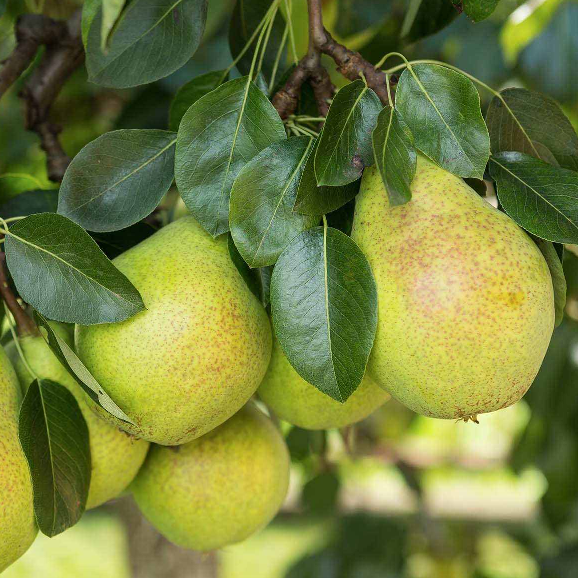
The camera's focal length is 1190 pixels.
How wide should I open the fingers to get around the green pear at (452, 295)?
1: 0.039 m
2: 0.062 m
2
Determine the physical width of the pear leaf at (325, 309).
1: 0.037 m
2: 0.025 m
1
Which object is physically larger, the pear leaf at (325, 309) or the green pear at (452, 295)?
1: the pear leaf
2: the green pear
2
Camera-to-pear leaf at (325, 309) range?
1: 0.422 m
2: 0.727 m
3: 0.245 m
1
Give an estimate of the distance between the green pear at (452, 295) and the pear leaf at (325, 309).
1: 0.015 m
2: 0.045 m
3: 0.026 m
2
